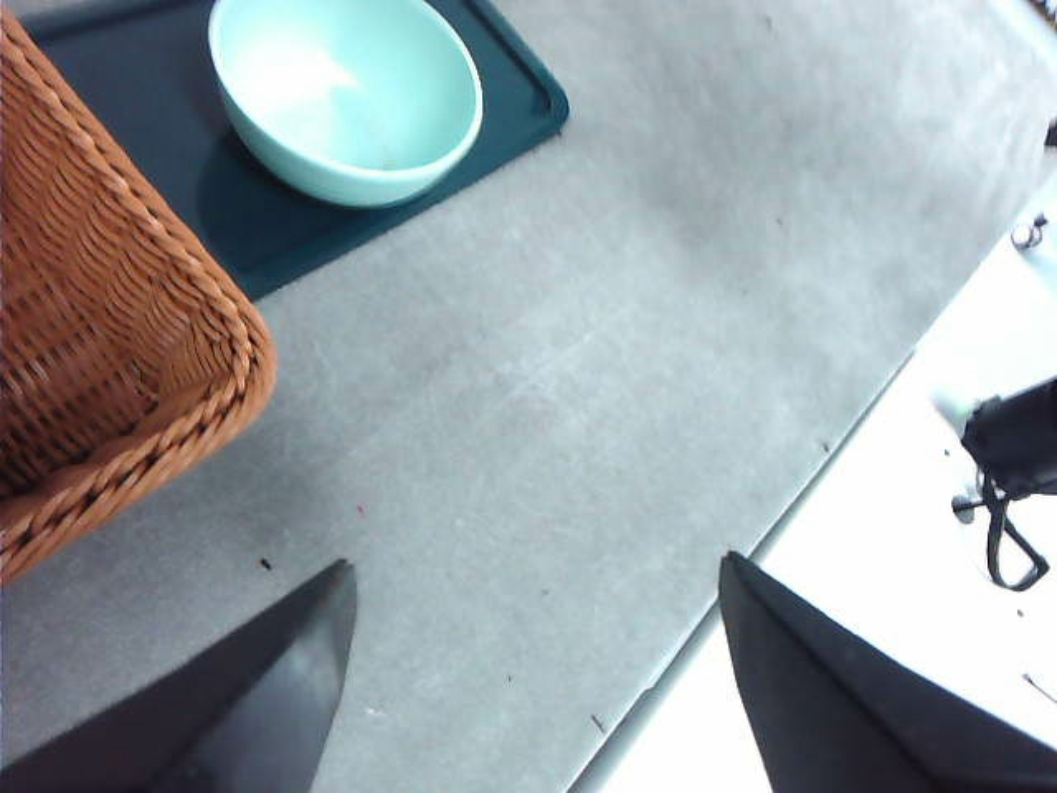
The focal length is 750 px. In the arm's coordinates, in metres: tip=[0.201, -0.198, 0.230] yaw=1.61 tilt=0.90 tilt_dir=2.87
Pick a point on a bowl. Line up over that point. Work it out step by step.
Bowl: pixel (354, 98)
Where the gripper would land: (355, 706)
Offset right in the image ≈ -0.037 m
Offset up in the image ≈ 0.291 m
Image right, in the arm's axes = (cos(yaw), sin(yaw)) = (cos(1.61), sin(1.61)) = (-0.039, 0.999)
Image up, in the arm's axes = (-sin(yaw), cos(yaw)) = (-0.999, -0.039)
Move = offset right × image right + offset up × image up = -0.037 × (-0.039, 0.999) + 0.291 × (-0.999, -0.039) = (-0.289, -0.048) m
New position = tip + move = (0.201, -0.198) + (-0.289, -0.048) = (-0.088, -0.246) m
Length of the move = √((-0.289)² + (-0.048)²) = 0.293 m
Lined up to begin with (within 0.02 m)? 0.293 ≥ 0.02, so no
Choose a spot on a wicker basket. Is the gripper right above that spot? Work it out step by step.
Wicker basket: pixel (137, 356)
Where the gripper would land: (355, 706)
Offset right in the image ≈ -0.101 m
Offset up in the image ≈ 0.122 m
Image right, in the arm's axes = (cos(yaw), sin(yaw)) = (cos(1.61), sin(1.61)) = (-0.039, 0.999)
Image up, in the arm's axes = (-sin(yaw), cos(yaw)) = (-0.999, -0.039)
Move = offset right × image right + offset up × image up = -0.101 × (-0.039, 0.999) + 0.122 × (-0.999, -0.039) = (-0.118, -0.106) m
New position = tip + move = (0.201, -0.198) + (-0.118, -0.106) = (0.083, -0.304) m
Length of the move = √((-0.118)² + (-0.106)²) = 0.159 m
Lined up (within 0.02 m)? 0.159 ≥ 0.02, so no
